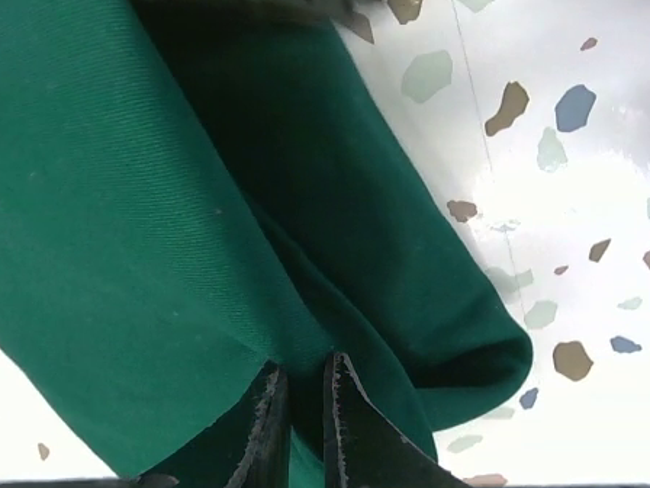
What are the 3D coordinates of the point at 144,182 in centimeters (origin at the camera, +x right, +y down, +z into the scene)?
(-4.5, -1.5, 14.3)

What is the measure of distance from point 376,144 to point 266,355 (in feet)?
0.308

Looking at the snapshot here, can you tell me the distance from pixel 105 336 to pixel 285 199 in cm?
8.7

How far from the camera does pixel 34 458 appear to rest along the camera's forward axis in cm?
30.7

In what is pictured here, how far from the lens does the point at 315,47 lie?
193 millimetres

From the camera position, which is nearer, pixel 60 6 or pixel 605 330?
pixel 60 6

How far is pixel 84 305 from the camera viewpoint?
21.0cm

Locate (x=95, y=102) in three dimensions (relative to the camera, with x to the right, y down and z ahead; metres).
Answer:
(-0.057, -0.035, 0.142)

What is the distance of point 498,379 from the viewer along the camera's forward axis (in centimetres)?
21.7

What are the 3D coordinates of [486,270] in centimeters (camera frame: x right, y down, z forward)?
(6.2, 1.0, 21.6)

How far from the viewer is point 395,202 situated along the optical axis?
203 mm

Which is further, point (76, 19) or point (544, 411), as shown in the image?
point (544, 411)

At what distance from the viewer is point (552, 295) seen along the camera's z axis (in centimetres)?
21.4

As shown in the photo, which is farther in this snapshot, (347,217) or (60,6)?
(347,217)

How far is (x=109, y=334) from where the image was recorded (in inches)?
8.44

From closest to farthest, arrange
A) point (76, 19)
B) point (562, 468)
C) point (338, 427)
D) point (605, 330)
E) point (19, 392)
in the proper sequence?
point (338, 427), point (76, 19), point (605, 330), point (562, 468), point (19, 392)

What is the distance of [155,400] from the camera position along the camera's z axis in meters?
0.221

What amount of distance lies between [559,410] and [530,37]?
148mm

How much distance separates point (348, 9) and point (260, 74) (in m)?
0.057

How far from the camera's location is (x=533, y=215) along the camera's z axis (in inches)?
8.07

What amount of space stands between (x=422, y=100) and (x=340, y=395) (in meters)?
0.124

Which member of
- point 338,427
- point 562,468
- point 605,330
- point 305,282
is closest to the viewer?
point 338,427
